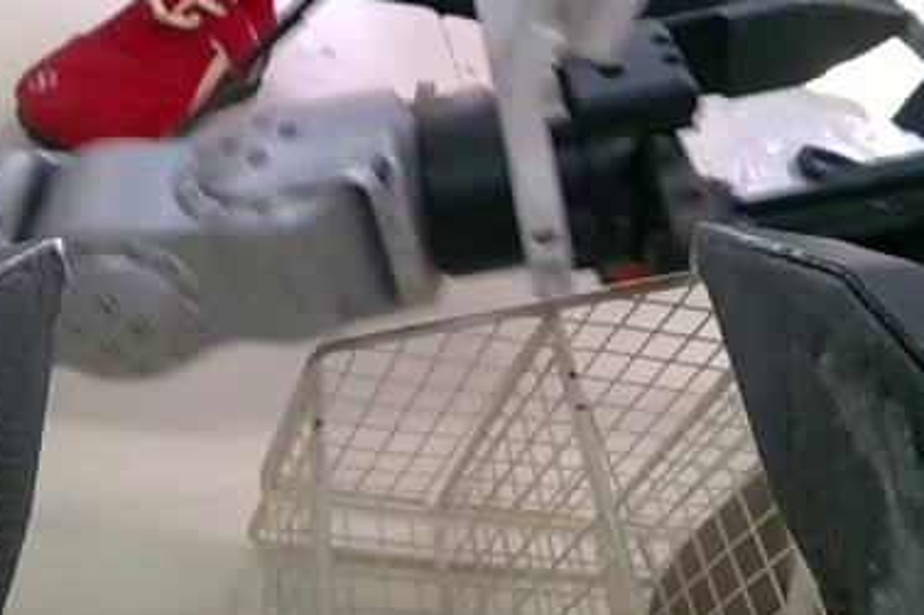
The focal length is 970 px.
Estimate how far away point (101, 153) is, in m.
0.256
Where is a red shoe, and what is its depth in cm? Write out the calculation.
Location: (145, 69)
Endpoints: (120, 12), (189, 113)
Span in pixels = sqrt((189 - 120)^2 + (113 - 12)^2) = 122 px
True span: about 6.8 cm
Depth = focal length * true span / span in pixels = 970 * 6.8 / 122 = 54.1 cm
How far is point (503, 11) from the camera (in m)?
0.214
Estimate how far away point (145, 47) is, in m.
0.503
